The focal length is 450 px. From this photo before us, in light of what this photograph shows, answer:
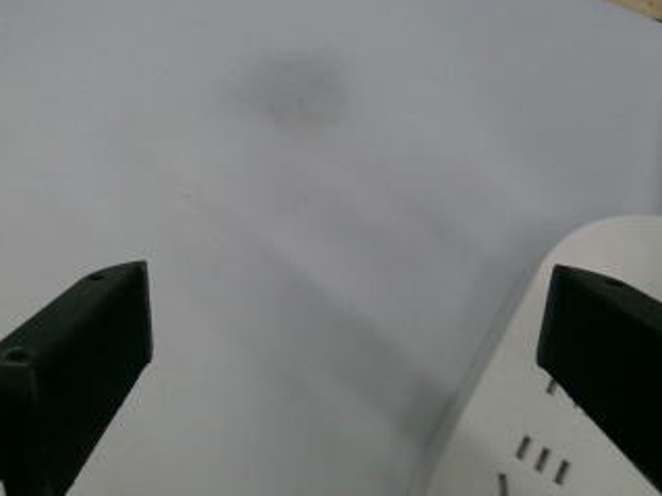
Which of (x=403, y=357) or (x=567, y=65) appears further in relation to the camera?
(x=567, y=65)

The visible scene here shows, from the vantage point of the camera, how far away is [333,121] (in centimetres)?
24.1

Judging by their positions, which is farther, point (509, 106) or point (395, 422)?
point (509, 106)

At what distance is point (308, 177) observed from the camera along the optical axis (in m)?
0.227

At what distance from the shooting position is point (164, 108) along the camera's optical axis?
24.7 centimetres

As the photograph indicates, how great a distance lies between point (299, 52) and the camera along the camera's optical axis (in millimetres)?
261

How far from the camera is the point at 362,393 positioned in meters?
0.185

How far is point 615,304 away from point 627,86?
0.220 m

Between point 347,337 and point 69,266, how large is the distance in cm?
13.8

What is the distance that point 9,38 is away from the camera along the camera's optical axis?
10.78 inches

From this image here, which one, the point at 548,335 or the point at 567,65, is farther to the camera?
the point at 567,65

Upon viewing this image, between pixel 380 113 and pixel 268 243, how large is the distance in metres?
0.094

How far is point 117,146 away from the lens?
0.779 feet

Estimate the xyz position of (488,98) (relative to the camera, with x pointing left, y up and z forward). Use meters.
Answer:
(-0.083, 0.079, 0.245)

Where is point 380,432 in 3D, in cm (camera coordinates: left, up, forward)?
(-1.9, -7.3, 17.9)

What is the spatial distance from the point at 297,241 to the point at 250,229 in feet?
0.080

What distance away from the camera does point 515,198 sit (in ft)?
0.722

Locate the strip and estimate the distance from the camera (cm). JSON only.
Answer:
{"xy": [602, 463], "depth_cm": 14.7}
